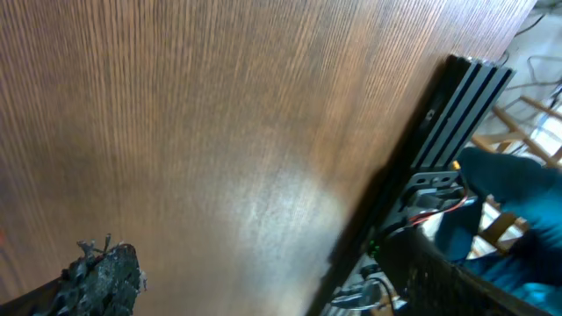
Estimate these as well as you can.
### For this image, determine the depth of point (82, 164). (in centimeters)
Approximately 18.1 centimeters.

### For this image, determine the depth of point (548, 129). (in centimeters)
Approximately 154.6 centimeters.

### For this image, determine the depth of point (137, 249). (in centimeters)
Approximately 24.3 centimeters.

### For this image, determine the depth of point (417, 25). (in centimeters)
Approximately 20.2 centimeters.

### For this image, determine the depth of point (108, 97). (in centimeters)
Approximately 16.2 centimeters.

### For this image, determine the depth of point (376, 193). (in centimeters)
Approximately 31.3 centimeters.

